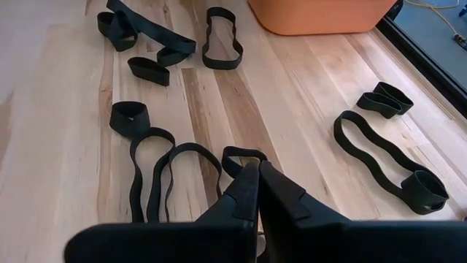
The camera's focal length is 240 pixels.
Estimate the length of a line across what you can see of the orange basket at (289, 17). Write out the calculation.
Actual size: about 22.6 cm
Opposite edges: (257, 17), (381, 17)
Size in pixels = 381 - 257 = 124 px
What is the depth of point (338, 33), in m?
0.45
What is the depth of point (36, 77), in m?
0.28
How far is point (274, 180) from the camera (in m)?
0.08
